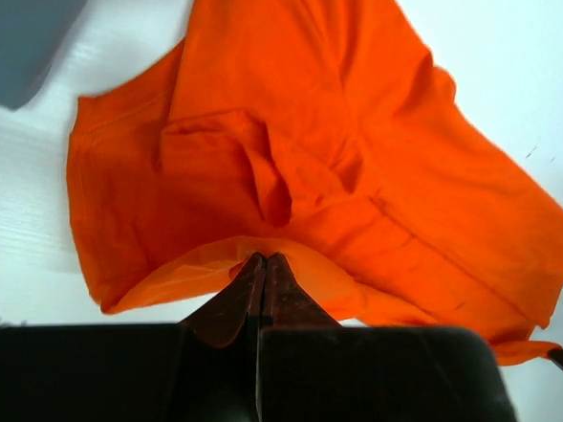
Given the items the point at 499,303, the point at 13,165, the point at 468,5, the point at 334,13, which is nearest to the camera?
the point at 13,165

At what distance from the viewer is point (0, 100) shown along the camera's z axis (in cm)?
20.4

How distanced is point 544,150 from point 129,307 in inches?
17.68

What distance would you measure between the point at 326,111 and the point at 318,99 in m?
0.011

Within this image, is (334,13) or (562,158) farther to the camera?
(562,158)

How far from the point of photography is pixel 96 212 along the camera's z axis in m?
0.249

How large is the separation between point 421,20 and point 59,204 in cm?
30.3

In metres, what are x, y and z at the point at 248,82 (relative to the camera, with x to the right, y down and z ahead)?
(-0.023, -0.089, 0.262)

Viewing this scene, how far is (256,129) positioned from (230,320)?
0.693 ft

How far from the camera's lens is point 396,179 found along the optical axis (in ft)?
1.136

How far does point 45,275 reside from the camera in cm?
24.8

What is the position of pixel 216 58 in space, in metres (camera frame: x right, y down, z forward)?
(-0.043, -0.100, 0.248)

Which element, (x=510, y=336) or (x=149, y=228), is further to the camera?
(x=510, y=336)

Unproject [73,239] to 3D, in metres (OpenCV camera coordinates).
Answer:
(-0.139, 0.019, 0.248)

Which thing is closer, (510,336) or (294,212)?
(294,212)

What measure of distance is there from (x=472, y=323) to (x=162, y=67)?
45.4 cm

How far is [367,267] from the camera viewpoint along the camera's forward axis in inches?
14.31

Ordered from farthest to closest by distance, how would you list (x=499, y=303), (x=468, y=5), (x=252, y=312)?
(x=499, y=303) > (x=468, y=5) > (x=252, y=312)

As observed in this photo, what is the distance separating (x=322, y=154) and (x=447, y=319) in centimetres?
27.4

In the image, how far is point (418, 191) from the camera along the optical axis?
1.186 ft

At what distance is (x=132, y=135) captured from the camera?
0.797 feet

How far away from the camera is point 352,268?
35.6 cm

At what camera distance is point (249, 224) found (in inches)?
11.77
